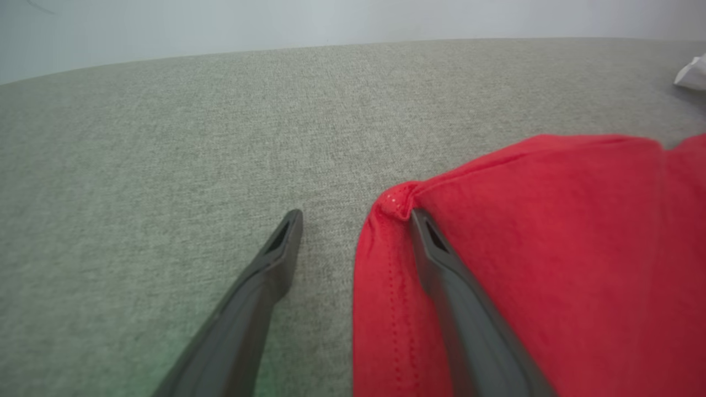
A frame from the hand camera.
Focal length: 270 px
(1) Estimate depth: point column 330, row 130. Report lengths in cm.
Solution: about 13.1 cm
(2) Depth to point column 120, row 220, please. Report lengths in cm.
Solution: about 9.6 cm
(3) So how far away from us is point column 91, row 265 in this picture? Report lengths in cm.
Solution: about 8.6 cm
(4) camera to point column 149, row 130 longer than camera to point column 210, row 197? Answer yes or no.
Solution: yes
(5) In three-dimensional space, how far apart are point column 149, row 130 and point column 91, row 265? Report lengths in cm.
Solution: about 7.4 cm
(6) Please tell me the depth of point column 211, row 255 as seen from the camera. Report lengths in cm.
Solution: about 8.9 cm
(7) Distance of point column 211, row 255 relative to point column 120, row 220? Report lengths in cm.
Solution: about 4.2 cm
